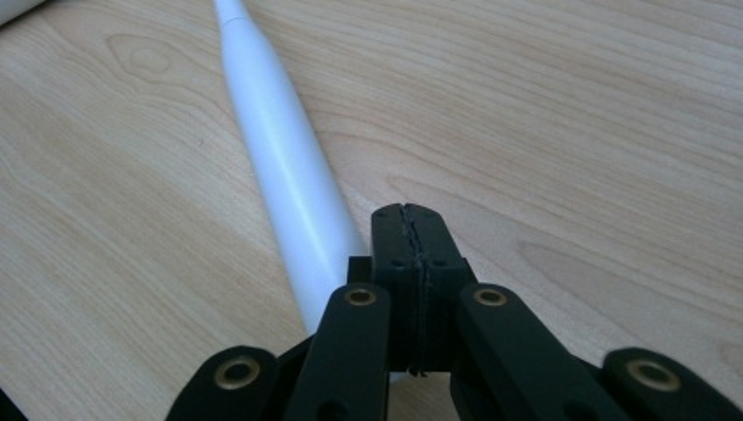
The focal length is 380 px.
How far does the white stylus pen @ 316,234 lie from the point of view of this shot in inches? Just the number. 4.7
